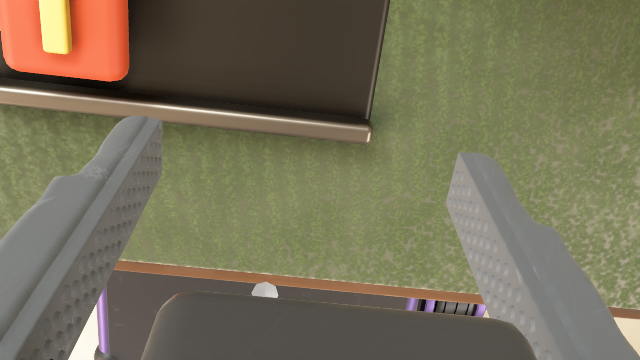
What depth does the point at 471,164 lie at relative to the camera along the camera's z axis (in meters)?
0.160

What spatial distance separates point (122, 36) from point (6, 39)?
54 millimetres

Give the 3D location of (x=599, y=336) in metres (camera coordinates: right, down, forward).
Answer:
(0.047, 0.026, 0.101)

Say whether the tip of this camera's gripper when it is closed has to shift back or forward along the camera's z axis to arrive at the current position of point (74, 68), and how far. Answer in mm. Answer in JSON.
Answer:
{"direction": "forward", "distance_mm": 125}

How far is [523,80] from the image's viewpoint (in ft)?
1.112

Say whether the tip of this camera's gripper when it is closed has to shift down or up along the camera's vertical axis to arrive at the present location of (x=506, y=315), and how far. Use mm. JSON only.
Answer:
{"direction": "down", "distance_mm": 32}

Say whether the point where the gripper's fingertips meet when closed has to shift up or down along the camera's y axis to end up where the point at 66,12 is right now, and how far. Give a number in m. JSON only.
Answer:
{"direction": "up", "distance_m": 0.072}

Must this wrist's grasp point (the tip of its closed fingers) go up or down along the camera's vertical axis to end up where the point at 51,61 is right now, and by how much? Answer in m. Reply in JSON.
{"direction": "up", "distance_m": 0.052}

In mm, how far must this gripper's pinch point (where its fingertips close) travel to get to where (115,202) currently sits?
60

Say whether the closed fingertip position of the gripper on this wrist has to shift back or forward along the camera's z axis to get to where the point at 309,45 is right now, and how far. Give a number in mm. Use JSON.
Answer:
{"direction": "forward", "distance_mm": 158}

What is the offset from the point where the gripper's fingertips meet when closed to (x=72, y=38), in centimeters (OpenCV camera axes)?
(-11.4, -6.2, 11.8)

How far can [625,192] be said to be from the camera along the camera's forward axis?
37.2 centimetres

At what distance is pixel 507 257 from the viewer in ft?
0.405

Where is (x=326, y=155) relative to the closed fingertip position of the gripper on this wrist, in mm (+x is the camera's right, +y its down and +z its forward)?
(7, -10, 191)

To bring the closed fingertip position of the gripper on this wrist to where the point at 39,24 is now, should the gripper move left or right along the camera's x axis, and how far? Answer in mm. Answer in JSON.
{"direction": "left", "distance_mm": 129}

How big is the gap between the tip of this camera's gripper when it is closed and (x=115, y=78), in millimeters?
169

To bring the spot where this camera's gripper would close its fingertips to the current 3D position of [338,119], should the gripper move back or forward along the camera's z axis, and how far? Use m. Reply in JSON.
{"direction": "forward", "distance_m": 0.168}

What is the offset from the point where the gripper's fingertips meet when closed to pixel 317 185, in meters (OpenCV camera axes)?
(0.002, 0.008, 0.200)

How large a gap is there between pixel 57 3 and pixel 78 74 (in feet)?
0.118

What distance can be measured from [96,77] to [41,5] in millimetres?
41
